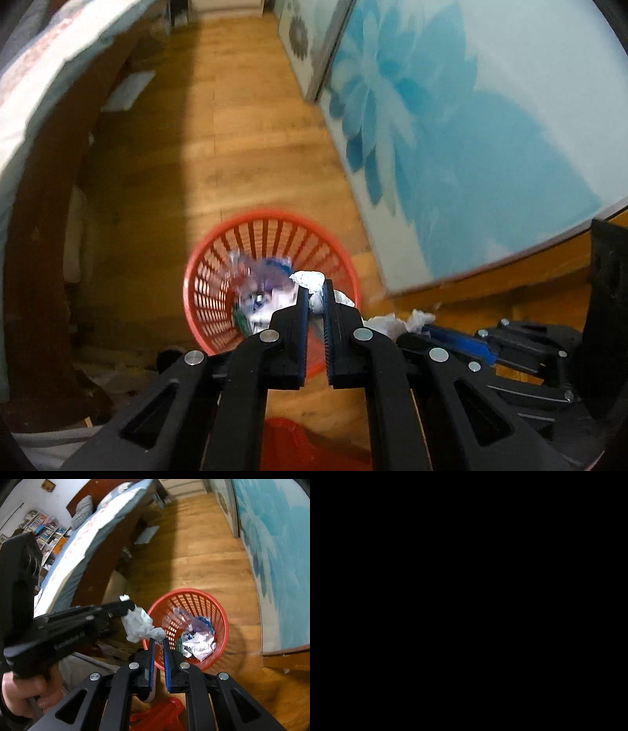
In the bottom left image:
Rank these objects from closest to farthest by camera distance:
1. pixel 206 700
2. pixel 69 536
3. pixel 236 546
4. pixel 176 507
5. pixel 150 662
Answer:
pixel 206 700 → pixel 150 662 → pixel 236 546 → pixel 176 507 → pixel 69 536

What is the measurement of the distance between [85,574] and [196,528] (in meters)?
0.872

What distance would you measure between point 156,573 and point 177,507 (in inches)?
39.64

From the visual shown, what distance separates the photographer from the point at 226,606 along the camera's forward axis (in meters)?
0.528

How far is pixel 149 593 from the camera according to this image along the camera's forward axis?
781mm

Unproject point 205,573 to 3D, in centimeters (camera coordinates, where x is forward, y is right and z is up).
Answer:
(64.9, 27.6, 17.7)

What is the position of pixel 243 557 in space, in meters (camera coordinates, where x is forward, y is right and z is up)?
(0.561, 0.509, 0.281)

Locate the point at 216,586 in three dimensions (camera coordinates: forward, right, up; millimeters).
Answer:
(589, 316, 97)

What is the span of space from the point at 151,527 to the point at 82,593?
3.461 feet

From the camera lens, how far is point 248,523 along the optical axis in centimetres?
36.4

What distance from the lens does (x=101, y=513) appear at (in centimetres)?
75.1

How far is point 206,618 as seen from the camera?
0.474 m

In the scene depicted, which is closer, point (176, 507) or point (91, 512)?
point (176, 507)

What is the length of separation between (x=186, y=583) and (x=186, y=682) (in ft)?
2.162

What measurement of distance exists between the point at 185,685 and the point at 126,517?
2.645 ft

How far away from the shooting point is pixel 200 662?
0.434 metres

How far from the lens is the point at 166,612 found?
18.20 inches

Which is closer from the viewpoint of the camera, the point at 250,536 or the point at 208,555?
the point at 250,536

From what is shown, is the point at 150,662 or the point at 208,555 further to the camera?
the point at 208,555

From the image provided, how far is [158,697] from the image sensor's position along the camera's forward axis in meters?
0.497

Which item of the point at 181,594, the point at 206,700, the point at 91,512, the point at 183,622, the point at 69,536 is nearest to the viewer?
the point at 206,700

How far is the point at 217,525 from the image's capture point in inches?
29.13

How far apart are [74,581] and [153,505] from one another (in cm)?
116.2
